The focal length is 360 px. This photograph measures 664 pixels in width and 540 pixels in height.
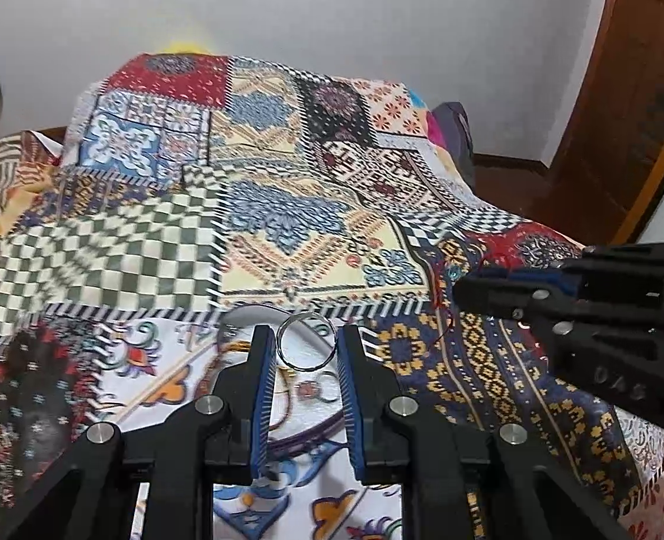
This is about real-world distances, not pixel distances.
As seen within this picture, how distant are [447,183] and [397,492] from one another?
1.828 ft

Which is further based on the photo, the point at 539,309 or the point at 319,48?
the point at 319,48

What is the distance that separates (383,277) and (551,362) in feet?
0.644

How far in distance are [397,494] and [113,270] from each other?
0.254 meters

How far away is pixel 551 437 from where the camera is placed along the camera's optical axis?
0.226m

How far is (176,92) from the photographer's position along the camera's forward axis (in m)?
0.556

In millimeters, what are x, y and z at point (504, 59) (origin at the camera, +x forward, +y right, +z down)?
(1456, 902, -1042)

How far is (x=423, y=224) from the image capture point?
393 millimetres

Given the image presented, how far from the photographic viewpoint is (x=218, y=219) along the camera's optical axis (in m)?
0.294

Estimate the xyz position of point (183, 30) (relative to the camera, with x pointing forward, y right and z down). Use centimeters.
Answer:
(106.2, -55.2, -90.3)

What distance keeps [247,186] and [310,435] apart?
0.264m

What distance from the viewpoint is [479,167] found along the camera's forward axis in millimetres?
1903

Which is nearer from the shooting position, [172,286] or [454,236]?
[172,286]

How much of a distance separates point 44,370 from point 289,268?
8.24 inches

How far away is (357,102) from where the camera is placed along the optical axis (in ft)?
2.297

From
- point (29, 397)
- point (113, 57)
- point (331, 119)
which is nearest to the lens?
point (29, 397)

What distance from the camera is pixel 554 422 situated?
23.2 centimetres

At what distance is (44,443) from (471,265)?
387 millimetres

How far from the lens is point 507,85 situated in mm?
1571

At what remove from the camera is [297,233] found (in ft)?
1.017

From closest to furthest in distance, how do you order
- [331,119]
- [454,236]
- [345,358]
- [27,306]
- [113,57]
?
[345,358], [27,306], [454,236], [331,119], [113,57]

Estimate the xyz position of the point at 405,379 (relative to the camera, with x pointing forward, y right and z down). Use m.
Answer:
(0.262, 0.056, 0.083)

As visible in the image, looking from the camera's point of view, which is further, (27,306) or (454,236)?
(454,236)
